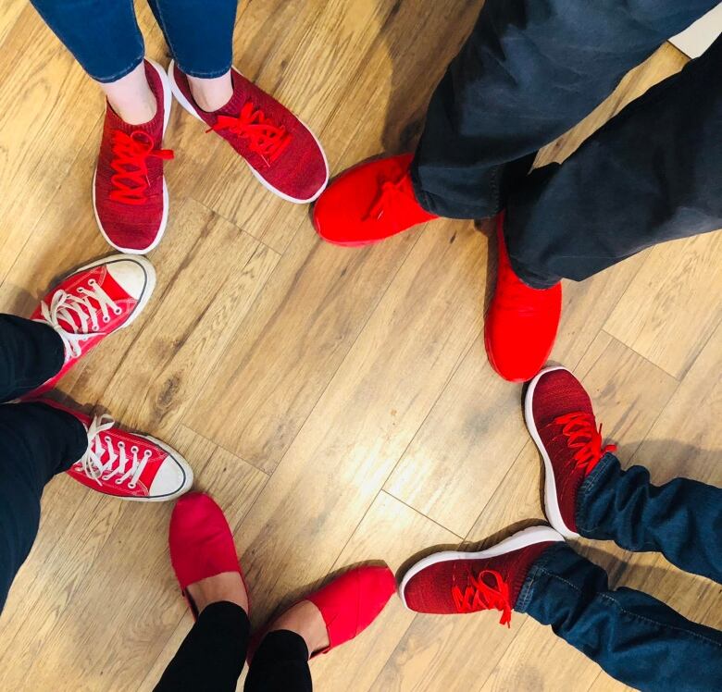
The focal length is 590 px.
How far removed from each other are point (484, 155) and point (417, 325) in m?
0.37

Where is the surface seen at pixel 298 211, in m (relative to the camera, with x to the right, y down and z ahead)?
(-0.11, -0.23, 1.01)

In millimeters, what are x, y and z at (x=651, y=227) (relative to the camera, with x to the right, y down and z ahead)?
(319, -131, 646)

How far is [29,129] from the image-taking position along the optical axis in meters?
0.97

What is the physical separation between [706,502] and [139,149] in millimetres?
1056

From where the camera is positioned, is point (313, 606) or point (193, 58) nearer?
point (193, 58)

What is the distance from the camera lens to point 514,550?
1.02 meters

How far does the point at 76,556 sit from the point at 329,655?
0.47 metres

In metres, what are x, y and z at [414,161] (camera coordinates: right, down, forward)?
(0.08, -0.27, 0.87)

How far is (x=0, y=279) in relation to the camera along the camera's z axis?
3.20 ft

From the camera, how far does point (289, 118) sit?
0.98 m

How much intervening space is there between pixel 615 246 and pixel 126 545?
89cm

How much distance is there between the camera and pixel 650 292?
1051 mm

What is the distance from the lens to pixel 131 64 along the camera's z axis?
2.26 ft

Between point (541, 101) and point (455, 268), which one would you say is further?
point (455, 268)

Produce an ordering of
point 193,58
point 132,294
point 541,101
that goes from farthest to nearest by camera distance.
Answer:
point 132,294 > point 193,58 > point 541,101

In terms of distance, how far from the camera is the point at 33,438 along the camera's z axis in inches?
30.7

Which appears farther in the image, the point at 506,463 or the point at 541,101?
the point at 506,463

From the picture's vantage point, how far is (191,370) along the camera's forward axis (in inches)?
39.3

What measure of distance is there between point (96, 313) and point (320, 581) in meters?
0.60

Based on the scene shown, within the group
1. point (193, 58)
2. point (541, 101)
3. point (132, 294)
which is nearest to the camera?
point (541, 101)

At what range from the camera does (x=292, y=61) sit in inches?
39.3

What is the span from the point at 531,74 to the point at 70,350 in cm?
78
